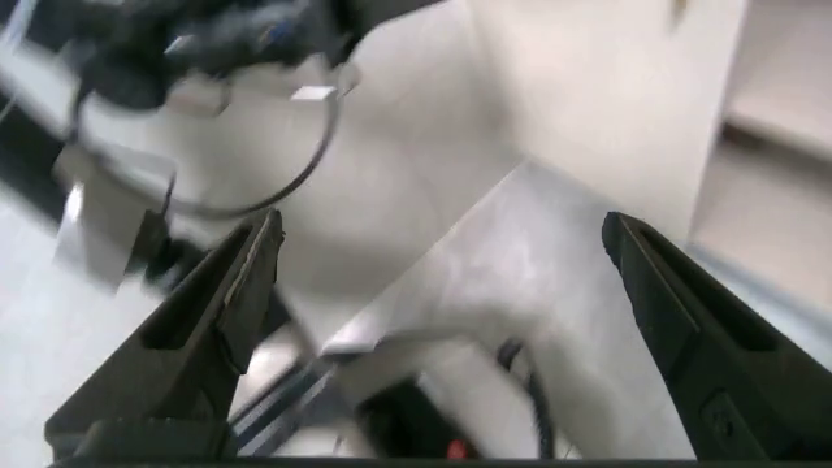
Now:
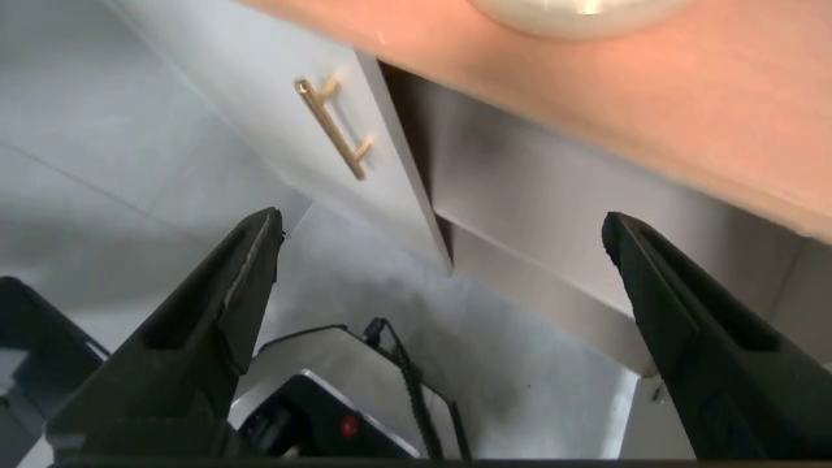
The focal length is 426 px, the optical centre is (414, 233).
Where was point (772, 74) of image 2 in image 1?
out of view
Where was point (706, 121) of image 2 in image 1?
out of view
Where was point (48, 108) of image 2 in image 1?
out of view
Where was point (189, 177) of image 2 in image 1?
[427, 93]
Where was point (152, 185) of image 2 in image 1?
[398, 88]
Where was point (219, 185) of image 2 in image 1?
[446, 113]
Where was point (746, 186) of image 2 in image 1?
out of view
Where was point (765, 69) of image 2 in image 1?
out of view
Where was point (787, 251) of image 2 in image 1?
out of view
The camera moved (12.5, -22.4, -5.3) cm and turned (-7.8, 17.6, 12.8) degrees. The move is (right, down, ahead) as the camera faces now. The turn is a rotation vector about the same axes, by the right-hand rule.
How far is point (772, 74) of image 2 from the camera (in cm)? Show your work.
Same point in image 1: out of view, so can't triangulate
Depth ≈ 19.3 cm
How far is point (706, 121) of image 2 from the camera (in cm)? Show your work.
Same point in image 1: out of view, so can't triangulate
Depth ≈ 18.9 cm
